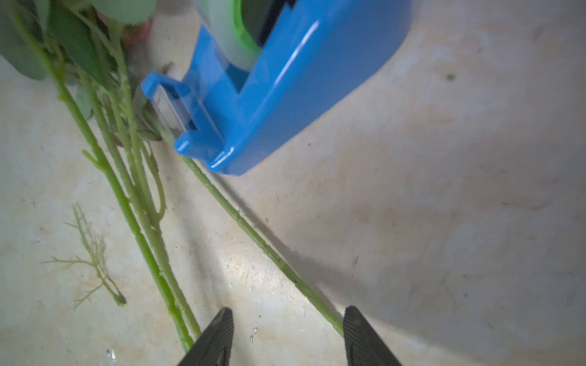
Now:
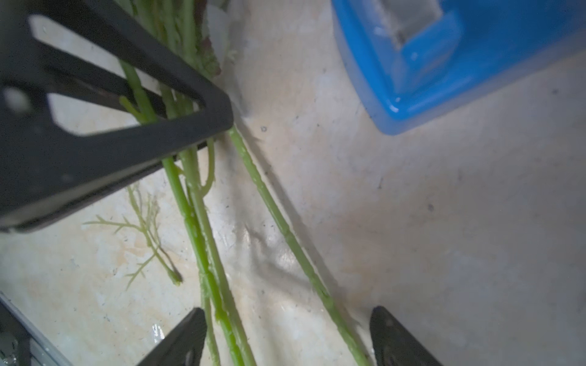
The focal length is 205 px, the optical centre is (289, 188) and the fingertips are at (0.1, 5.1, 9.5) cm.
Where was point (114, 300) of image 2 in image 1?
[74, 331]
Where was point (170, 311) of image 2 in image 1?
[118, 331]
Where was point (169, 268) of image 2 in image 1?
[115, 293]
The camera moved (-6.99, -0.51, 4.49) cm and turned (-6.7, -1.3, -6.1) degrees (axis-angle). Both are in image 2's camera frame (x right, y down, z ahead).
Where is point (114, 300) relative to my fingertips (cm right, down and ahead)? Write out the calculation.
Match in image 1: (74, 331)
Lens distortion: small
With the camera's turn undone = (74, 331) rotated by (6.7, 1.3, 6.1) degrees = (85, 275)
Disparity in x = 85 − 114 = -29 px
Pixels from centre = 85 − 289 = -204 px
Depth = (focal length × move right − pixels from centre × move ahead) ÷ disparity = (205 × (-6.99) − (-204) × 4.49) ÷ (-29) = (-1432.95 − (-915.96)) ÷ (-29) = -516.99 ÷ (-29) = 17.8 cm
Right of the camera ≈ -15.2 cm
Down from the camera ≈ 9.1 cm
From the fingertips = (right, down, depth) − fingertips = (-15.2, 9.1, 17.8) − (0.1, 5.1, 9.5) = (-15.3, 4.0, 8.3) cm
Between the fingers? no
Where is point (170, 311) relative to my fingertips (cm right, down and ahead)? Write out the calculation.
Match in image 1: (118, 331)
Lens distortion: small
With the camera's turn undone = (118, 331) rotated by (6.7, 1.3, 6.1) degrees = (125, 279)
Disparity in x = 125 − 170 = -45 px
Pixels from centre = 125 − 289 = -164 px
Depth = (focal length × move right − pixels from centre × move ahead) ÷ disparity = (205 × (-6.99) − (-164) × 4.49) ÷ (-45) = (-1432.95 − (-736.36)) ÷ (-45) = -696.59 ÷ (-45) = 15.5 cm
Right of the camera ≈ -9.0 cm
Down from the camera ≈ 8.7 cm
From the fingertips = (right, down, depth) − fingertips = (-9.0, 8.7, 15.5) − (0.1, 5.1, 9.5) = (-9.1, 3.6, 6.0) cm
Between the fingers? no
